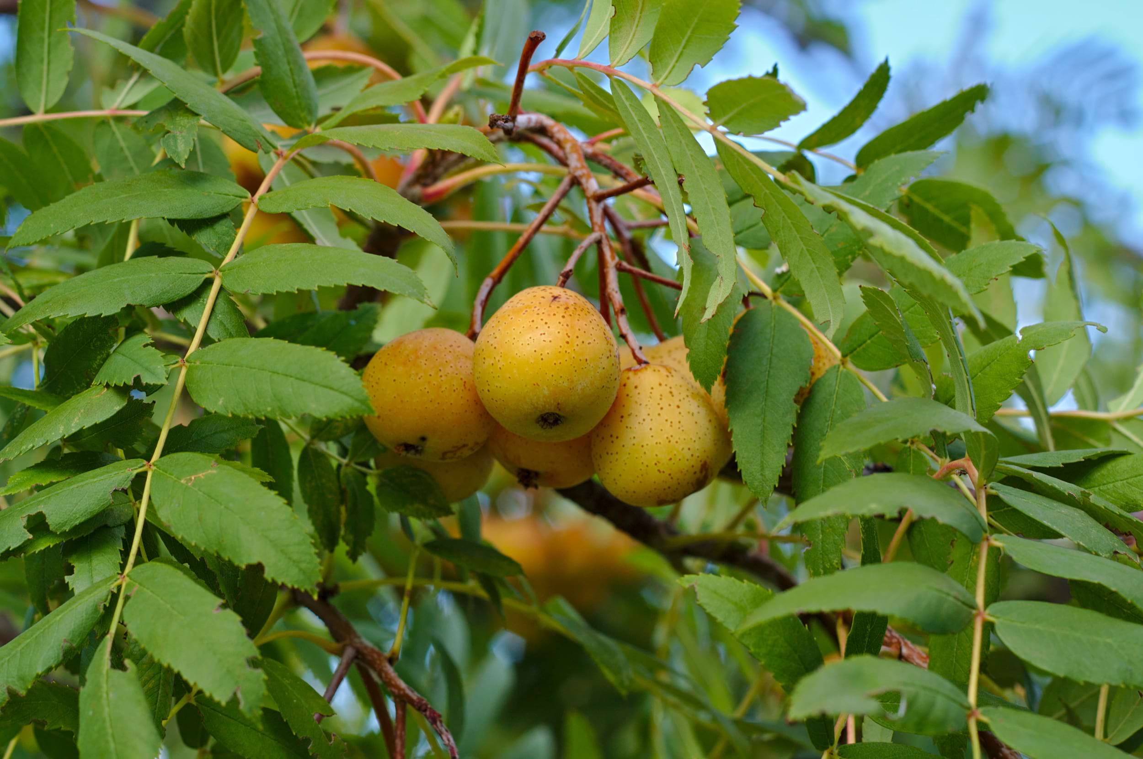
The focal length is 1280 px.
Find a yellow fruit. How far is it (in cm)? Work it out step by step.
Position in the image: (547, 365)
Opposite edges: (536, 287), (557, 440)
Apparent size = sqrt((557 - 536)^2 + (440 - 287)^2) = 154 px
True size: about 2.9 cm
Depth = focal length * true size / apparent size = 1280 * 2.9 / 154 = 24.1 cm
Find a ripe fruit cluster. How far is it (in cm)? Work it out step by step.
Position in the image: (547, 404)
Opposite edges: (366, 383), (726, 427)
Apparent size = sqrt((726 - 366)^2 + (427 - 383)^2) = 363 px
True size: about 7.1 cm
Depth = focal length * true size / apparent size = 1280 * 7.1 / 363 = 25.0 cm
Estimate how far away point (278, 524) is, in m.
0.199
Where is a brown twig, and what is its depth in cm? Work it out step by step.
Position in the image: (513, 256)
Opposite edges: (467, 334), (569, 175)
Apparent size = sqrt((569 - 467)^2 + (334 - 175)^2) = 189 px
True size: about 3.9 cm
Depth = focal length * true size / apparent size = 1280 * 3.9 / 189 = 26.4 cm
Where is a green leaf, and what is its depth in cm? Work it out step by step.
Position in the image: (878, 597)
Opposite edges: (739, 627), (972, 597)
Apparent size = sqrt((972 - 739)^2 + (627 - 597)^2) = 235 px
True size: about 3.5 cm
Depth = focal length * true size / apparent size = 1280 * 3.5 / 235 = 19.1 cm
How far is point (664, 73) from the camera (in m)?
0.246
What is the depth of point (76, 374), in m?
0.230
